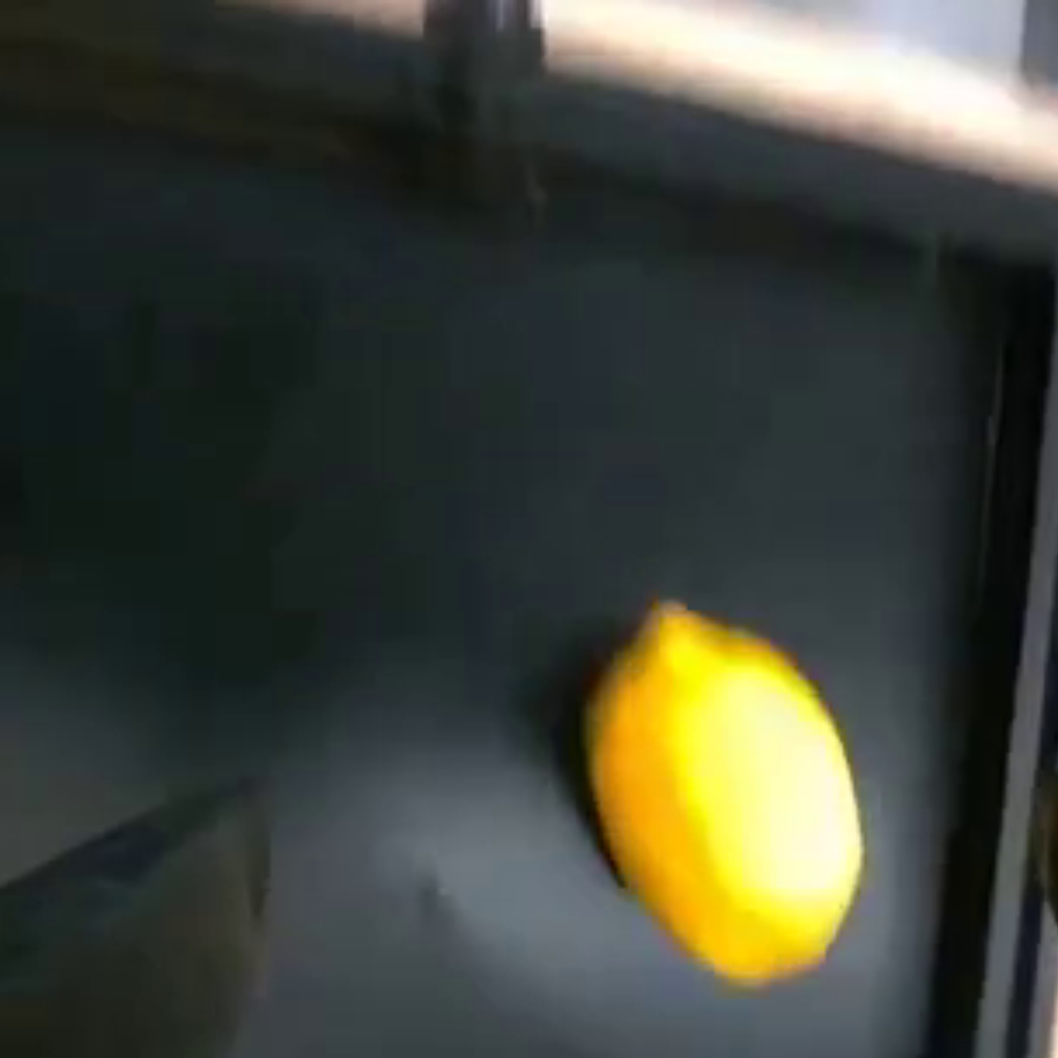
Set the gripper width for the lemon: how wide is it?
Approximately 67 mm.
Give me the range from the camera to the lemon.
Approximately 213 mm.
